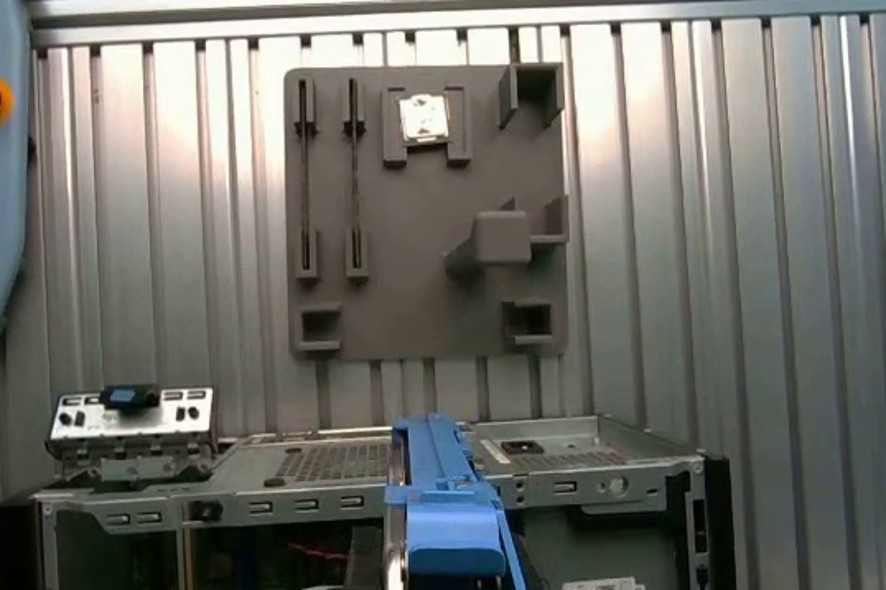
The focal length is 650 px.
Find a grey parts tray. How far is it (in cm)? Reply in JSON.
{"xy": [429, 228], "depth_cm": 48.4}
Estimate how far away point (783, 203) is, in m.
0.50
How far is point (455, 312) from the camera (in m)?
0.48
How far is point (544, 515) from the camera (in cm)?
33.0
